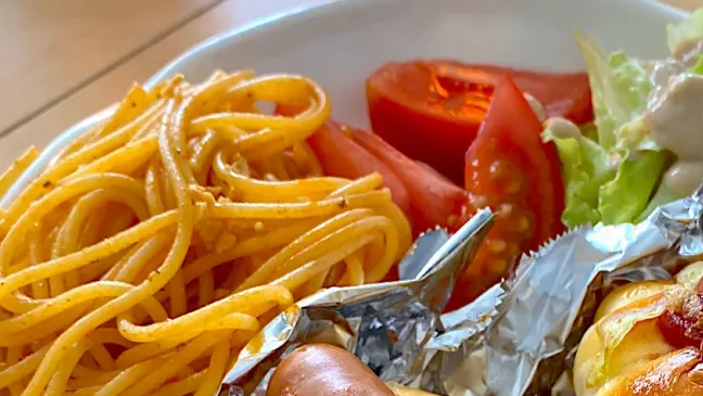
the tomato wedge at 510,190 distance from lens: 403 mm
